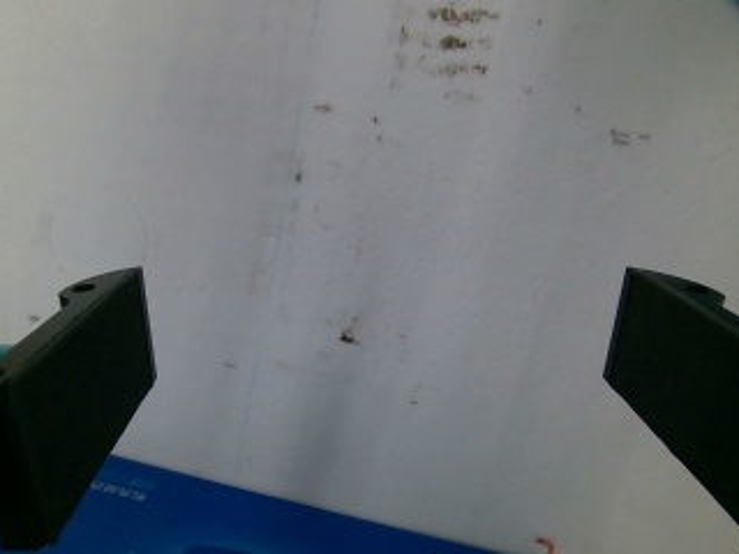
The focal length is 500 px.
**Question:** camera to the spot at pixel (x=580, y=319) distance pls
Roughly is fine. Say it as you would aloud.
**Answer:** twenty-three centimetres

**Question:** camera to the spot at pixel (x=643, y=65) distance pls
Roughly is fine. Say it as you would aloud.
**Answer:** twenty-one centimetres

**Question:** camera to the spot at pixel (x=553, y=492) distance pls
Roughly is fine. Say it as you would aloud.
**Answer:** twenty-four centimetres

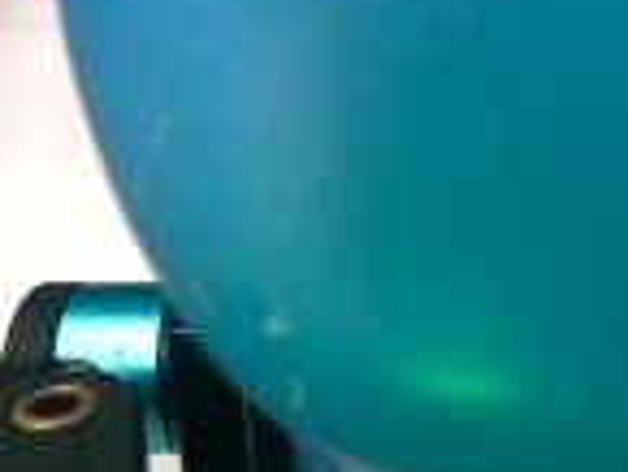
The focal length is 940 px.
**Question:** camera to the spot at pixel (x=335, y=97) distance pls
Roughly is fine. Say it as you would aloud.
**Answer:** five centimetres

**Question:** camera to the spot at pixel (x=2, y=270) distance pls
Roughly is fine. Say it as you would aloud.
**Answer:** twenty-eight centimetres

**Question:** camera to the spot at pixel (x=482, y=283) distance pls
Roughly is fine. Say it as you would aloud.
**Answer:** five centimetres

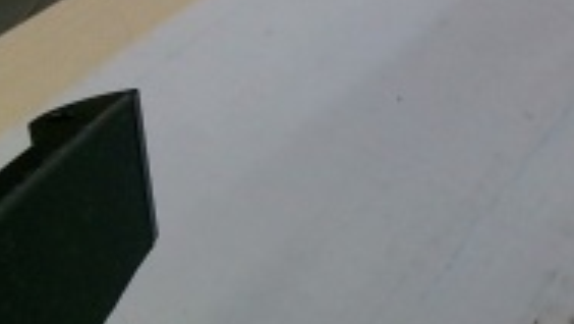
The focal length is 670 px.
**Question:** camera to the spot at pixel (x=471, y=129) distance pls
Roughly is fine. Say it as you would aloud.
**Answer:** twenty-nine centimetres

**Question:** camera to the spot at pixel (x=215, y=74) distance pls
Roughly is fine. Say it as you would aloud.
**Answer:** thirty-four centimetres

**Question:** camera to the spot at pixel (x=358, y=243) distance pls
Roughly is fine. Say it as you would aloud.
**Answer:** twenty-seven centimetres

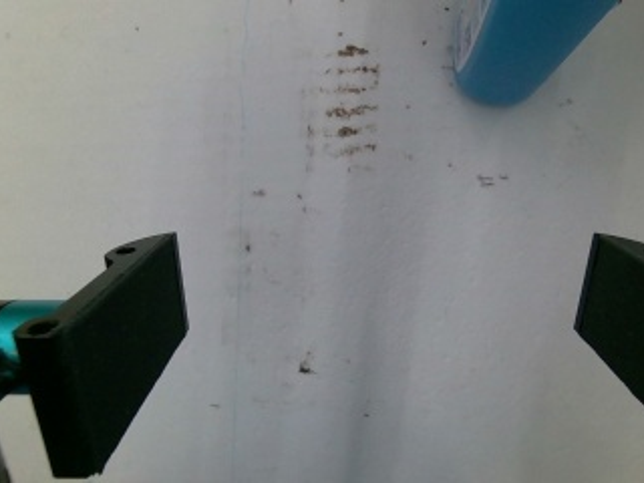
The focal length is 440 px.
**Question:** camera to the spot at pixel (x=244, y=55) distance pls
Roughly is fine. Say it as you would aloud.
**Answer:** twenty-five centimetres

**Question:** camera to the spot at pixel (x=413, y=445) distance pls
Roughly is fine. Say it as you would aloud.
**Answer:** twenty-four centimetres

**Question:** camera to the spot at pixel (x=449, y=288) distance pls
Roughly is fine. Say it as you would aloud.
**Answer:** twenty-four centimetres

